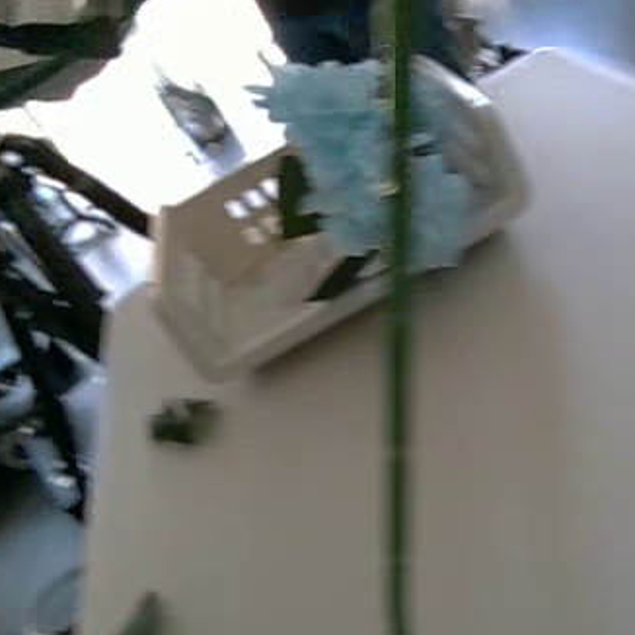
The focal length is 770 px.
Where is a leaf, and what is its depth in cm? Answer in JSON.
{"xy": [295, 182], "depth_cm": 71.8}
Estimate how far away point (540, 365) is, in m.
0.592
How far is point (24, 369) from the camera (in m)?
1.294
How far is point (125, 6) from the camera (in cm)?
21.8
